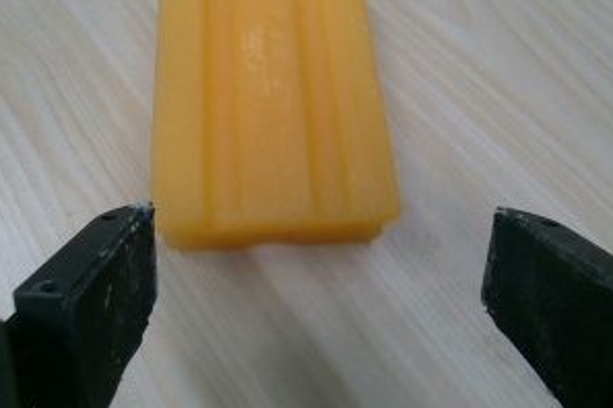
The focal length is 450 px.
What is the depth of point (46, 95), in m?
0.17
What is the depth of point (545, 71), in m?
0.18
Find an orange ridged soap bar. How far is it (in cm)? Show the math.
Pixel: (275, 165)
Opposite edges: (155, 97), (378, 97)
Apparent span = 378 - 155 = 223 px
Actual span ≈ 6.9 cm
Depth = focal length · actual span / apparent span = 450 · 6.9 / 223 = 13.9 cm
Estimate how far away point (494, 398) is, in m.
0.14
